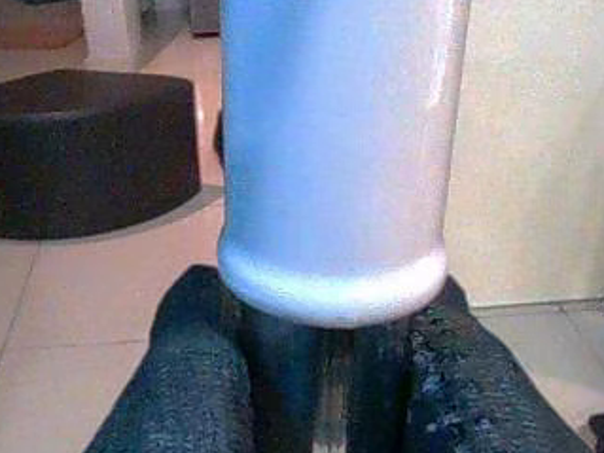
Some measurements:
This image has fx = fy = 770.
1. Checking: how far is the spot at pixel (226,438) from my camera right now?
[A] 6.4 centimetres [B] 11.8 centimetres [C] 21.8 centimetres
A
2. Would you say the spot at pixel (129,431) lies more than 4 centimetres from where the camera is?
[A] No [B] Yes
B
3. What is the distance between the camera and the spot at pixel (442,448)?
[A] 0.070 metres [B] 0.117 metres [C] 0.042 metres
A
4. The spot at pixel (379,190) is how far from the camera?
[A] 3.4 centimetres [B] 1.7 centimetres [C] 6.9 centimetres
C
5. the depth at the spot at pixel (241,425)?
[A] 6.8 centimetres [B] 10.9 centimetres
A
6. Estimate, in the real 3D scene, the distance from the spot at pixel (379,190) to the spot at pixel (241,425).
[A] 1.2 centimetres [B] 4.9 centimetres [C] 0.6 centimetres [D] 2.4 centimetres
D
